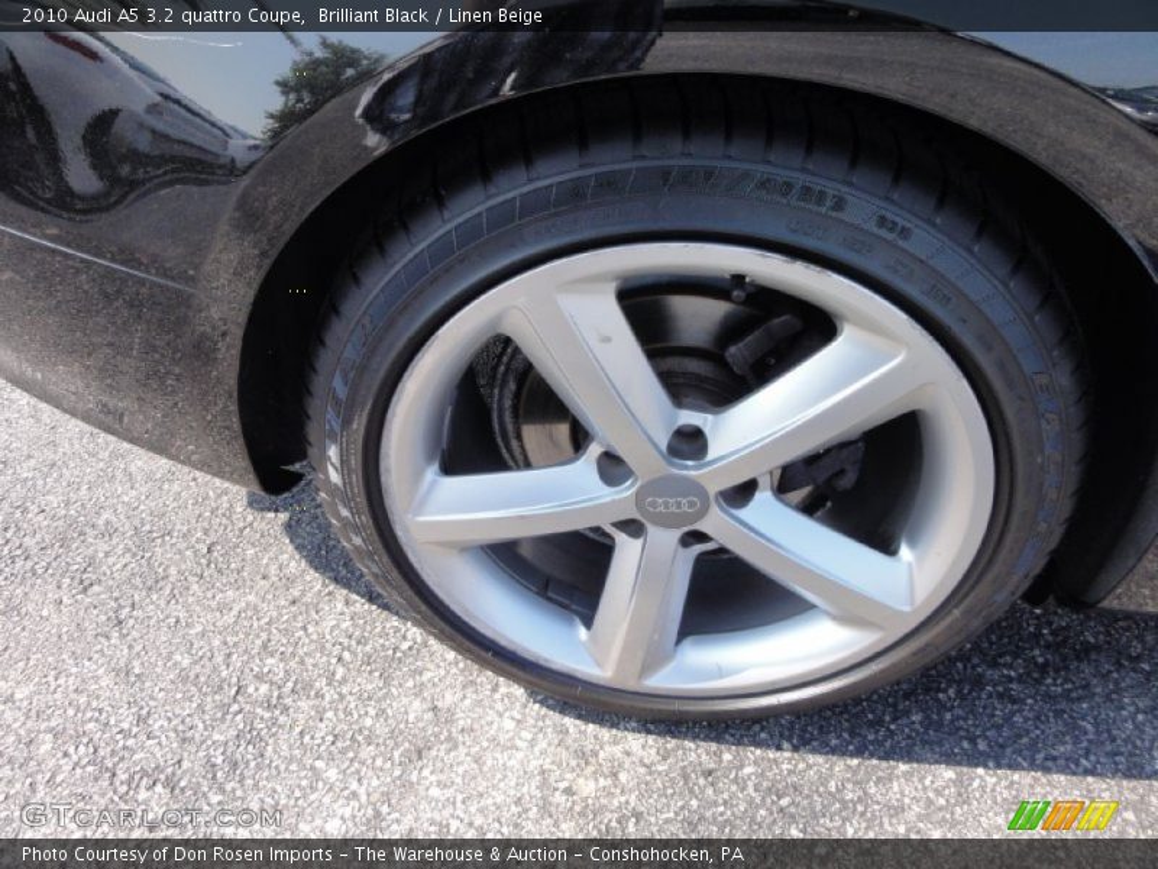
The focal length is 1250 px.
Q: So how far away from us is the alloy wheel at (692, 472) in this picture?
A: 106.2 centimeters
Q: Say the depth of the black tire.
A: 96.3 centimeters
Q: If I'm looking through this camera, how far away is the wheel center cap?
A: 107.9 centimeters
